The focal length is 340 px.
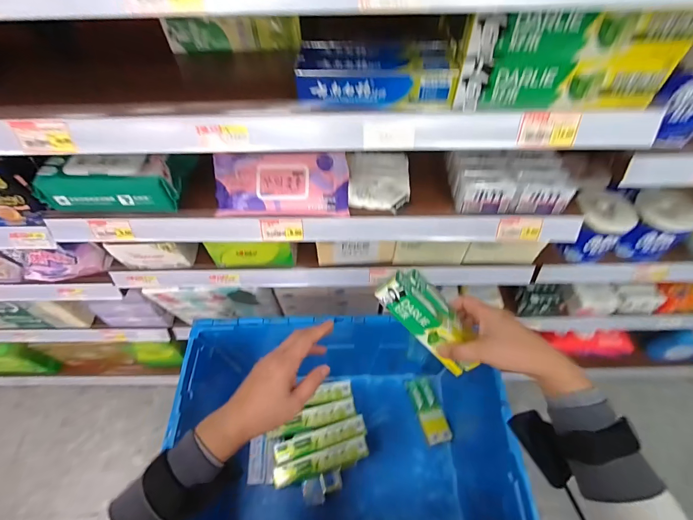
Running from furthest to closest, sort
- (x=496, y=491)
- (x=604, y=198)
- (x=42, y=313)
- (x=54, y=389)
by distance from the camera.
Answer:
(x=54, y=389), (x=42, y=313), (x=604, y=198), (x=496, y=491)

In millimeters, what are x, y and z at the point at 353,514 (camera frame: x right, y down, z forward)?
(15, 550, 727)

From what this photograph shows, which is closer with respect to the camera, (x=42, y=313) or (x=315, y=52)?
(x=315, y=52)

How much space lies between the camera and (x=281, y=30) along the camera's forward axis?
480mm

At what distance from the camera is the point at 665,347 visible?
1.104m

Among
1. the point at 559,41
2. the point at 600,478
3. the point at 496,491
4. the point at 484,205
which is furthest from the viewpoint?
the point at 496,491

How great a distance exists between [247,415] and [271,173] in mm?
359

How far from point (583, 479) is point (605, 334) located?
3.249 ft

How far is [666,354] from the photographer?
3.647 feet

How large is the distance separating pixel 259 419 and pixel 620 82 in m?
0.543

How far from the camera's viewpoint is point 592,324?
3.590ft

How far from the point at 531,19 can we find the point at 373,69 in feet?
0.532

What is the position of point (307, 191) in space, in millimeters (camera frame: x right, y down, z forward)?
(-62, -109, 536)

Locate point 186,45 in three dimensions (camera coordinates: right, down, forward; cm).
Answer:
(-23.8, -32.0, 50.1)

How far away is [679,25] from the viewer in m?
0.341

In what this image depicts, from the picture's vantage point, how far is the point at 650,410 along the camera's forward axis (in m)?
1.169

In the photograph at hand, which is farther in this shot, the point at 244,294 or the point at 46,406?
the point at 46,406

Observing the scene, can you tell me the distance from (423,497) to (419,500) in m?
0.011

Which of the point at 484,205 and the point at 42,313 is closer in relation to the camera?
the point at 484,205

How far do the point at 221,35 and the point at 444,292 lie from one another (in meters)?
0.736

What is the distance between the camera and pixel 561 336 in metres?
1.118

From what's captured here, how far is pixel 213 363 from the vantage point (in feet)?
2.366

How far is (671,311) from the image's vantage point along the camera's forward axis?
89.8 centimetres
